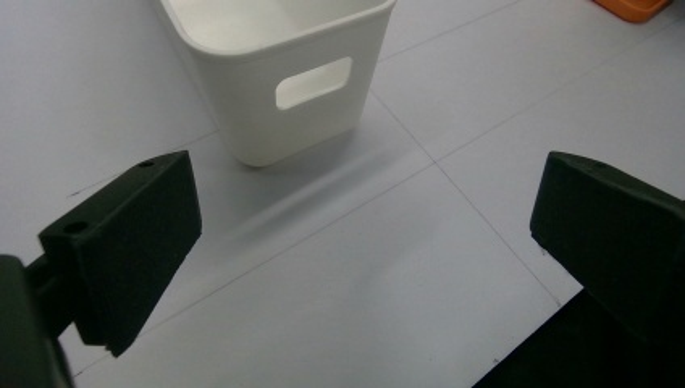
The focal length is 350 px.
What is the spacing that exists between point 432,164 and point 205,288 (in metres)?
0.152

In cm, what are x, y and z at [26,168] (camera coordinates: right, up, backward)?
(-18.4, 1.5, -20.2)

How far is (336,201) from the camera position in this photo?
0.209 metres

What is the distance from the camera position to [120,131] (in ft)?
0.718

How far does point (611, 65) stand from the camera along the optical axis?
284 millimetres

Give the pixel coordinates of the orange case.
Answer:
(634,7)

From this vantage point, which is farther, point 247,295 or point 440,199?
point 440,199

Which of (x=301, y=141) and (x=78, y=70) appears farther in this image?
(x=78, y=70)

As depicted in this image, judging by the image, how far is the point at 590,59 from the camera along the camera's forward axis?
28.7cm

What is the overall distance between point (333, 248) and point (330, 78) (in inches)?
4.94

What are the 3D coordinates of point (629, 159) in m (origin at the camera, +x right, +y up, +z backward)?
(0.199, 0.024, -0.241)

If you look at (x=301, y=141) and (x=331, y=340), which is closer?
(x=331, y=340)

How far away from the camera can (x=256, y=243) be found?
193 mm

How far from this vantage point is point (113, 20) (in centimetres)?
26.4

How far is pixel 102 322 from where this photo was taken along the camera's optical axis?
0.059 meters

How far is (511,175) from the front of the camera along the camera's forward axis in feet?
0.746

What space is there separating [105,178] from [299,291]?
0.433 ft

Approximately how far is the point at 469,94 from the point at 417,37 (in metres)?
0.067
